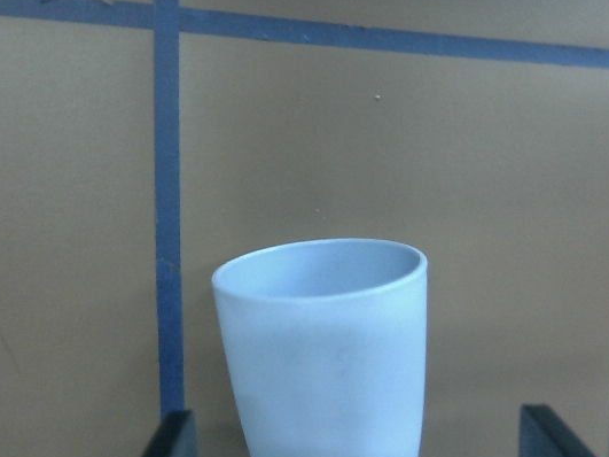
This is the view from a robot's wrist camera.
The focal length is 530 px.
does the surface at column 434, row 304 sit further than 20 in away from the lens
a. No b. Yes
a. No
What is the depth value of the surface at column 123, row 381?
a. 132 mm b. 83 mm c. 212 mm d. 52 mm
c. 212 mm
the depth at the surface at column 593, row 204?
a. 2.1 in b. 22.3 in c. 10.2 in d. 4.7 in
c. 10.2 in
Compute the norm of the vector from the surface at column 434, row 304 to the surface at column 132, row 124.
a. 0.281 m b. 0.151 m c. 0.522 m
b. 0.151 m
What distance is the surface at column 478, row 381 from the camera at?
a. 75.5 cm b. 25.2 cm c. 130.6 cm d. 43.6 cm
b. 25.2 cm
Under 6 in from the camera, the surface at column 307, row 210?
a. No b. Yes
a. No
